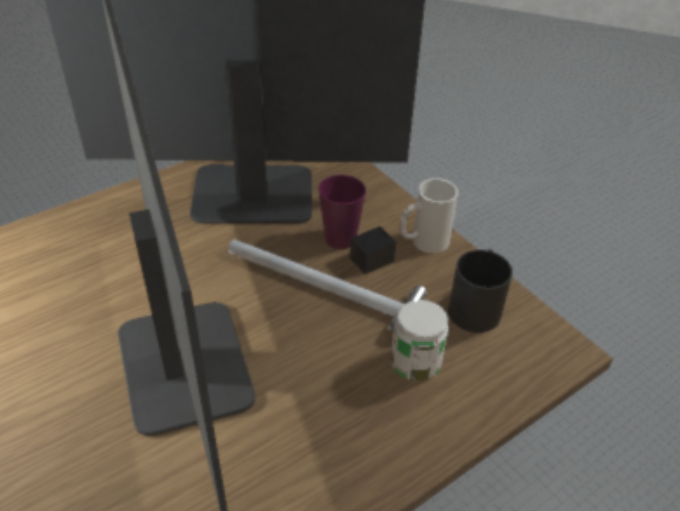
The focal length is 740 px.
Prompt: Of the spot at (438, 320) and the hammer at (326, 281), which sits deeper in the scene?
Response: The hammer at (326, 281) is further.

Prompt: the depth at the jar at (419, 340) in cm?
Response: Depth: 104.6 cm.

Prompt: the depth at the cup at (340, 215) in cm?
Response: Approximately 125.4 cm.

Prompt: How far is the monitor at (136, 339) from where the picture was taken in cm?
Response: The camera is 114.5 cm from the monitor at (136, 339).

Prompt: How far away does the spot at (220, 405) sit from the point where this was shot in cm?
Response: About 105.8 cm.

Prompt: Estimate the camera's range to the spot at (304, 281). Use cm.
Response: Its depth is about 124.7 cm.

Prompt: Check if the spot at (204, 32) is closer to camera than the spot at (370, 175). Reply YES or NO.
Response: YES

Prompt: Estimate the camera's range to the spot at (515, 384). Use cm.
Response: 110.7 cm from the camera.

